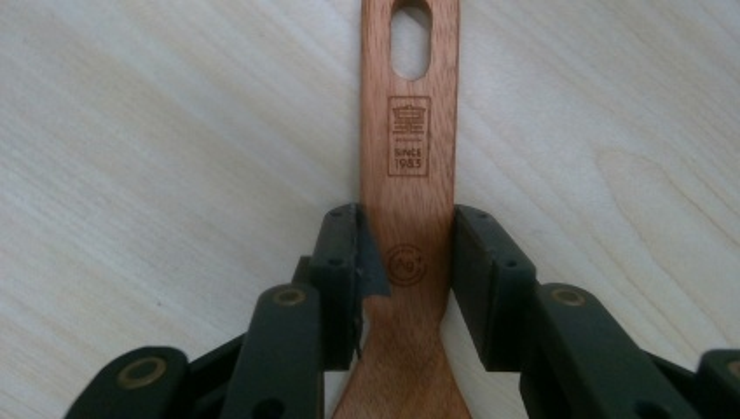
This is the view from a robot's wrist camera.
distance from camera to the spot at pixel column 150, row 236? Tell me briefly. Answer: 4.5in.
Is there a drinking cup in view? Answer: No, there is no drinking cup in view.
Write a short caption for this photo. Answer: Dark gripper around a wooden utensil
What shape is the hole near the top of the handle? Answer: The hole is a long oval with rounded ends.
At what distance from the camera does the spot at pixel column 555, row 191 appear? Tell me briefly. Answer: About 4.5in from the camera.
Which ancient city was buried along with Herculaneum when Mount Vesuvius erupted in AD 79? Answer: Pompeii was buried by the eruption of Mount Vesuvius in AD 79.
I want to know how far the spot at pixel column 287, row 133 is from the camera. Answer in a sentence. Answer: The spot at pixel column 287, row 133 sits about 4.3in away.
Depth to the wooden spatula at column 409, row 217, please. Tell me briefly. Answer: 3.6in.
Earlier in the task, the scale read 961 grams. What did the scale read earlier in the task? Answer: The scale read 961 grams.
